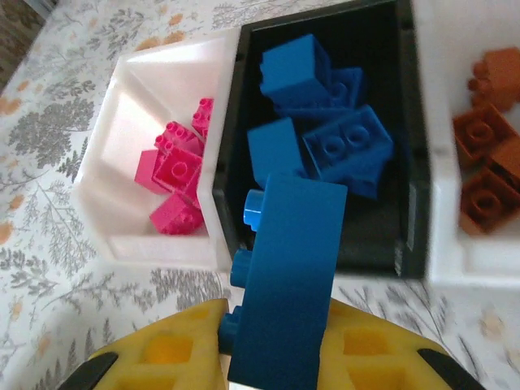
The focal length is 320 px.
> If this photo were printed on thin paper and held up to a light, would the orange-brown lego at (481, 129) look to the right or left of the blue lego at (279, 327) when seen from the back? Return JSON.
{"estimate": "left"}
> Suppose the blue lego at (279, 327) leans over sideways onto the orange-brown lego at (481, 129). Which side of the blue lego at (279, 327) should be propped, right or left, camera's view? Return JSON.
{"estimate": "right"}
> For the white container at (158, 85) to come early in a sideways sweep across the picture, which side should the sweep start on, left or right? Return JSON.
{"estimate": "left"}
